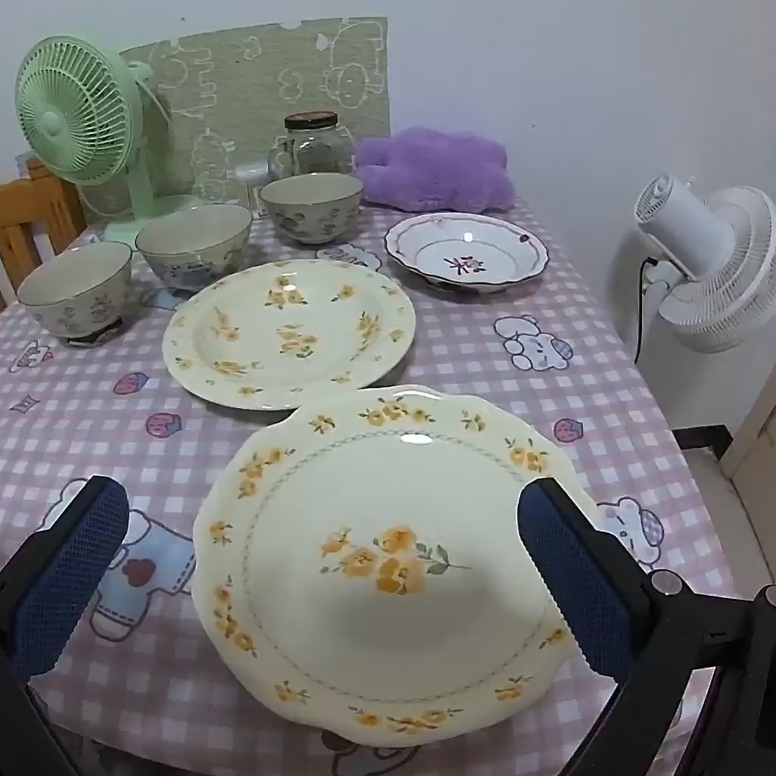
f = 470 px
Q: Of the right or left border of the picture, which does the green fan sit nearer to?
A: left
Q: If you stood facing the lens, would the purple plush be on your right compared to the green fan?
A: no
